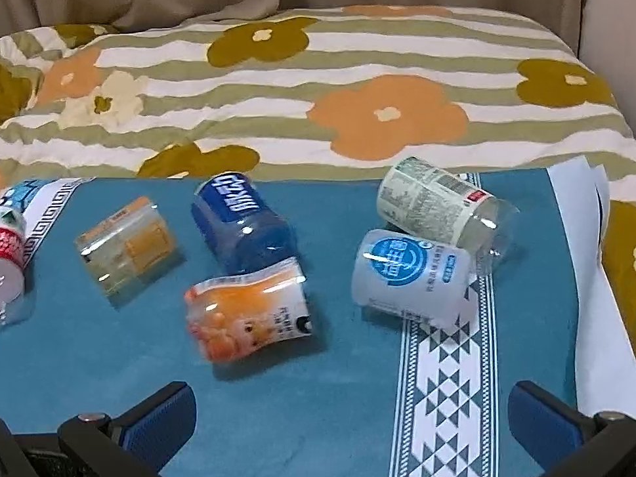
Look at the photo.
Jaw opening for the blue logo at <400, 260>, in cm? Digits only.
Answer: 4.2
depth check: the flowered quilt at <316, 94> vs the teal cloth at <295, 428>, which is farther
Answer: flowered quilt
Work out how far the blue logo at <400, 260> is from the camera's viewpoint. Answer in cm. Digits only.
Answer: 33.4
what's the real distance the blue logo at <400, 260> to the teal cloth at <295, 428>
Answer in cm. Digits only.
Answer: 13.6
